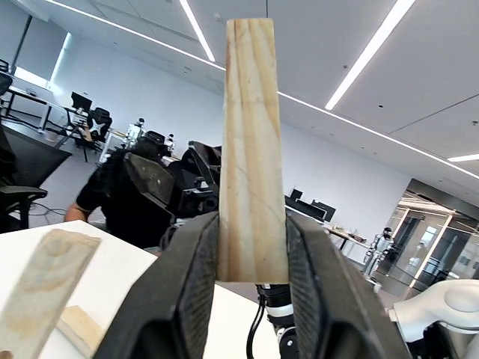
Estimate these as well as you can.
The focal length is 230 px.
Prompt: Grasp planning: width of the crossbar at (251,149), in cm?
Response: 2.6 cm

